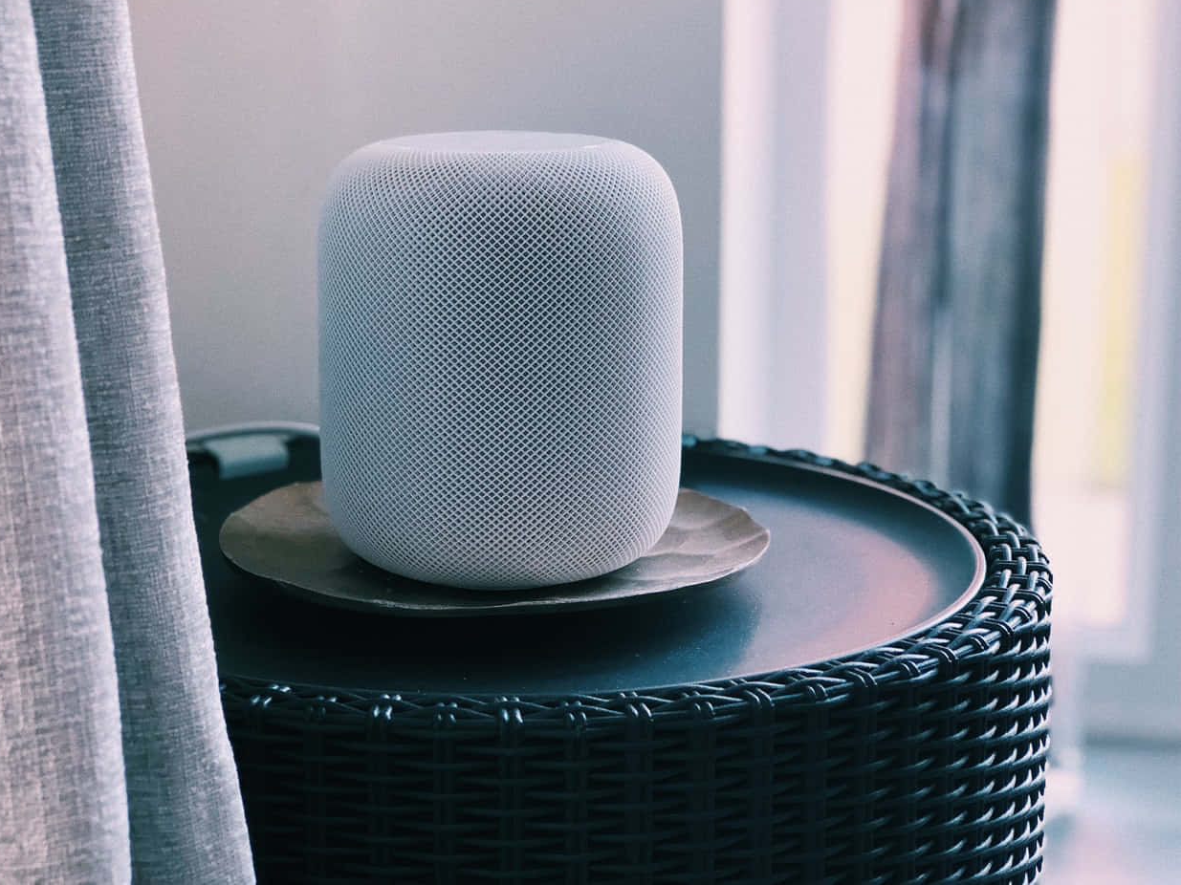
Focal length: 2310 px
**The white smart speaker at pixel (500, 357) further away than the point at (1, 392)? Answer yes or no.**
Yes.

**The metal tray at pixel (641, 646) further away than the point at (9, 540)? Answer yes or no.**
Yes.

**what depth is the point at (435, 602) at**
87.7 centimeters.

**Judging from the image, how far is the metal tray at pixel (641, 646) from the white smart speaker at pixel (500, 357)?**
12.4 centimeters.

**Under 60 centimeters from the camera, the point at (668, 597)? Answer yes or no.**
No.

